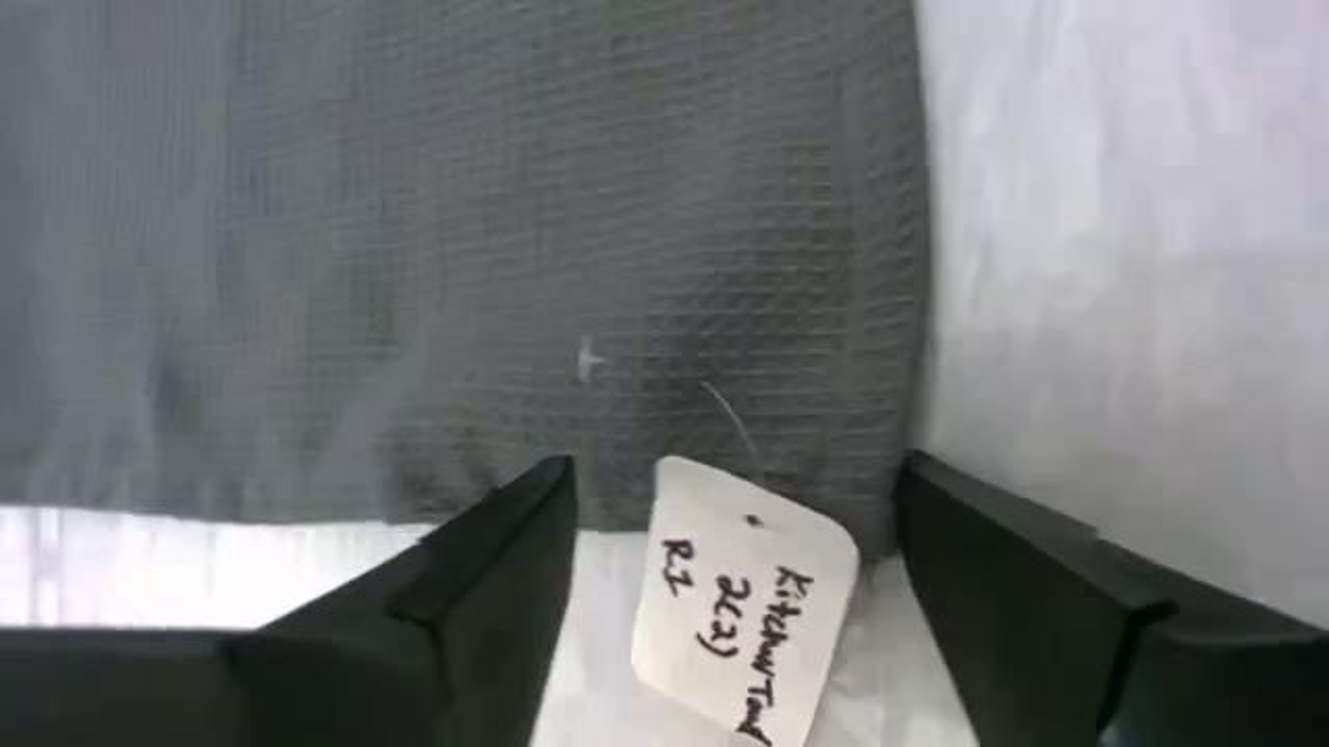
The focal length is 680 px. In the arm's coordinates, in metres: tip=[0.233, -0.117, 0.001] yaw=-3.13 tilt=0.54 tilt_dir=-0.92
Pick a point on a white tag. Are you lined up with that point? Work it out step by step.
White tag: pixel (742, 598)
Going straight down, the gripper lands at: (742, 493)
Gap right in the picture: about -0.001 m
Gap up in the picture: about -0.019 m
Picture right, in the arm's axes = (cos(yaw), sin(yaw)) = (cos(-3.13), sin(-3.13)) = (-1.000, -0.012)
Picture up, in the arm's axes = (-sin(yaw), cos(yaw)) = (0.012, -1.000)
Move = gap right * picture right + gap up * picture up = -0.001 * (-1.000, -0.012) + (-0.019) * (0.012, -1.000) = (0.001, 0.019) m
New position = tip + move = (0.233, -0.117) + (0.001, 0.019) = (0.234, -0.098) m
Distance to move = sqrt(0.001^2 + 0.019^2) = 0.019 m
Lined up (within 0.02 m)? 0.019 < 0.02, so yes
